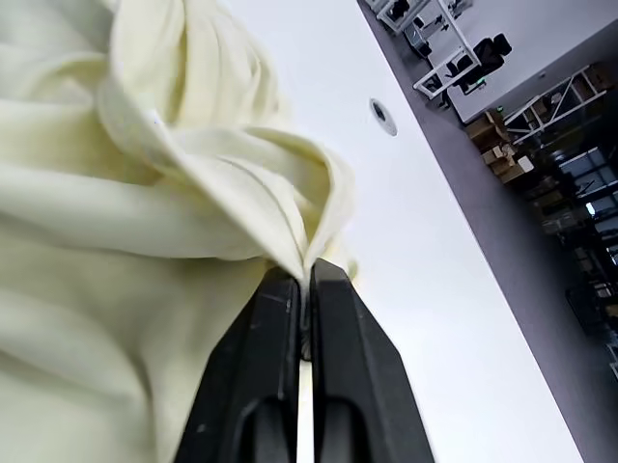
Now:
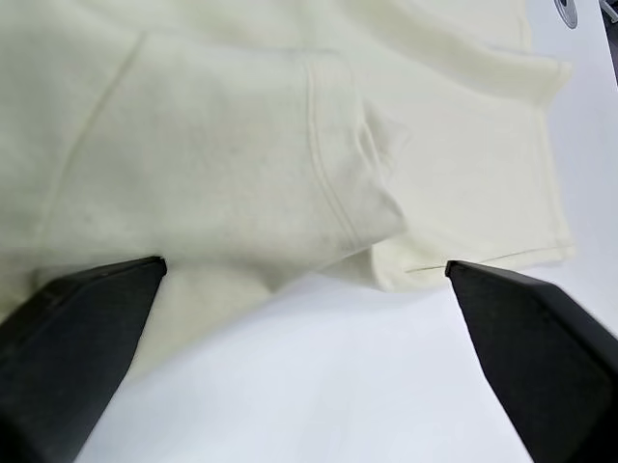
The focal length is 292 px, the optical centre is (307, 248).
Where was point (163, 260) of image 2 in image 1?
on the gripper
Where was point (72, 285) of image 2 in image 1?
on the gripper
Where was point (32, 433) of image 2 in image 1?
on the gripper
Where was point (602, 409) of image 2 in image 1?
on the gripper
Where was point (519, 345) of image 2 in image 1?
on the gripper
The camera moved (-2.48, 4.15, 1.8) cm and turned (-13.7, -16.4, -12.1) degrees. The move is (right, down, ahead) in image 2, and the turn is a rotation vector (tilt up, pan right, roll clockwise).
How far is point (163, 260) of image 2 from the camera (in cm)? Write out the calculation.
Same point in image 1: it moves with the camera, so can't triangulate
Depth ≈ 8.9 cm
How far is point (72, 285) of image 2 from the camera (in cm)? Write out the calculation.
Same point in image 1: it moves with the camera, so can't triangulate
Depth ≈ 6.3 cm
